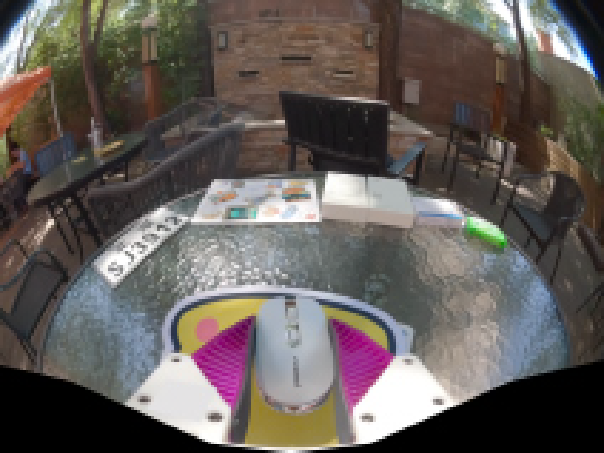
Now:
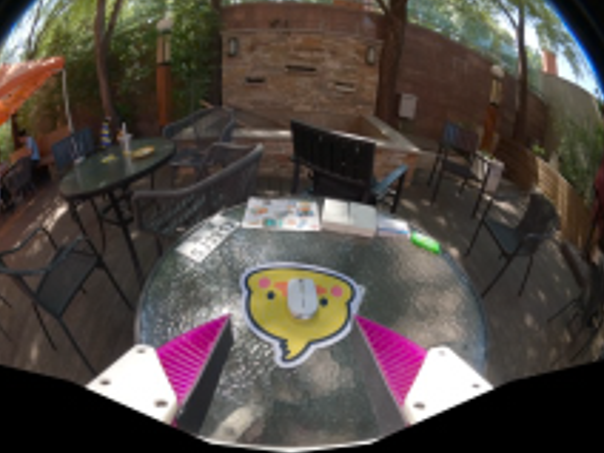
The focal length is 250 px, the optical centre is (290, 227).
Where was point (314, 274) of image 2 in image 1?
hidden
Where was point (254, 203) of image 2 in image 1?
[219, 187]
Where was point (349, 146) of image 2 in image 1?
[355, 114]
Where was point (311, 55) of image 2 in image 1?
[306, 43]
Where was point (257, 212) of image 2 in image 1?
[220, 199]
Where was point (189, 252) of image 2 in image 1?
[106, 267]
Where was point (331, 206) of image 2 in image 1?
[338, 182]
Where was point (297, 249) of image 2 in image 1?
[279, 256]
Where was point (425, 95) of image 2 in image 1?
[429, 79]
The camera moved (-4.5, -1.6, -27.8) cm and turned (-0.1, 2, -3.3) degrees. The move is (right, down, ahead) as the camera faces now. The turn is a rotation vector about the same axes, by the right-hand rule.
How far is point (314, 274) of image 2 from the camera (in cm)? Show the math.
Match in image 1: hidden, so can't triangulate
Depth ≈ 53.4 cm
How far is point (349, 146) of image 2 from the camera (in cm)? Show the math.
Match in image 1: (355, 114)
Lens distortion: too large to triangulate
Depth ≈ 105.5 cm
